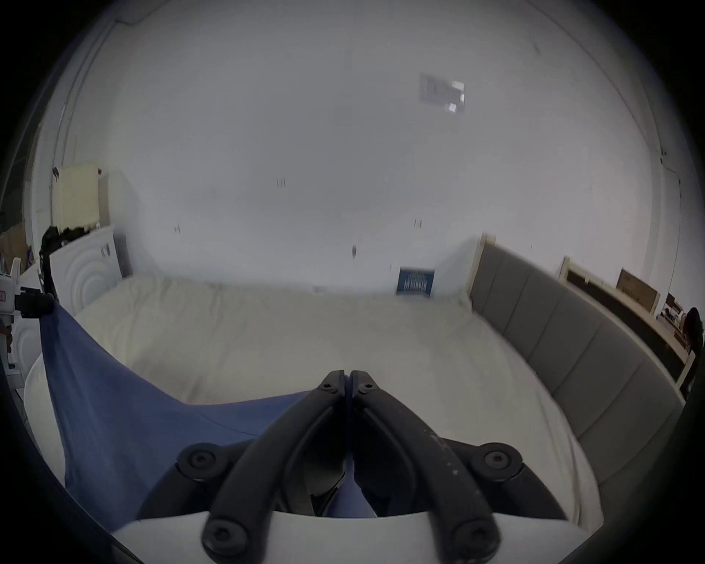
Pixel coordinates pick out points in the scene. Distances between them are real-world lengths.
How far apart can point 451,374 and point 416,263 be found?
1.816ft

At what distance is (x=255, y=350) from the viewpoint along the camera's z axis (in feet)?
1.737

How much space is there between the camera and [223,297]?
30.58 inches

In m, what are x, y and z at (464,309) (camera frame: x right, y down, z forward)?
(0.492, 0.119, 0.827)

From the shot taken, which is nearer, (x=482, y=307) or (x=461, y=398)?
(x=461, y=398)

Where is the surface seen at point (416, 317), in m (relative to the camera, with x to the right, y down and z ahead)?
(0.244, 0.131, 0.764)

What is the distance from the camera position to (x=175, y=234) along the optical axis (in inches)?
33.42

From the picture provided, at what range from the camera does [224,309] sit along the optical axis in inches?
27.32

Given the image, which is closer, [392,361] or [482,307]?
[392,361]

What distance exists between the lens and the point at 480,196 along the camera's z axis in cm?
79.7

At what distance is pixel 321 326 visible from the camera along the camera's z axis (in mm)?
675

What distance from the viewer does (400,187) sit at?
0.799 metres

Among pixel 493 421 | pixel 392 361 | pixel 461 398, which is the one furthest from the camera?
pixel 392 361

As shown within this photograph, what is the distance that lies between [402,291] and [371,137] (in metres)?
0.706

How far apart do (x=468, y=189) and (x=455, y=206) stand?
0.111m

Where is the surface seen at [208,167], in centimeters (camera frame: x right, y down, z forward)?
(-68.2, -54.6, 73.2)

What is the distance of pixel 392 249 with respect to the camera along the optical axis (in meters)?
0.903

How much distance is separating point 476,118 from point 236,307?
1321 mm

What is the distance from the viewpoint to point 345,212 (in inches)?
33.12

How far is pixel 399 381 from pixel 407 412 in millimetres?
460

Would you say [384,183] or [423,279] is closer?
[384,183]

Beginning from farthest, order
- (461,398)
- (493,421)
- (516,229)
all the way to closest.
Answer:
(516,229), (461,398), (493,421)

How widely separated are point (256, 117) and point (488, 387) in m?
1.285
